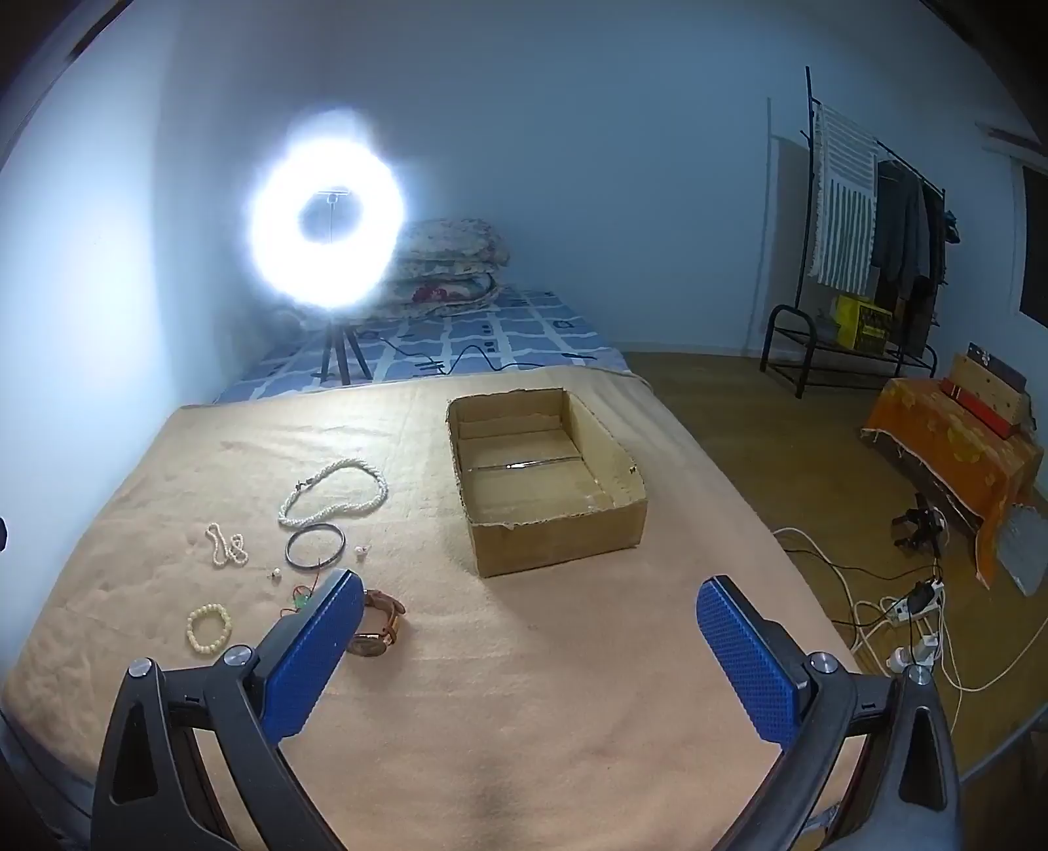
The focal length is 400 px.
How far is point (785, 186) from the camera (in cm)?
147.6
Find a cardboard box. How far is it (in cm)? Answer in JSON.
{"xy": [547, 486], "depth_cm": 46.7}
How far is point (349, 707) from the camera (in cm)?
23.8
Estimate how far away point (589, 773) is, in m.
0.21
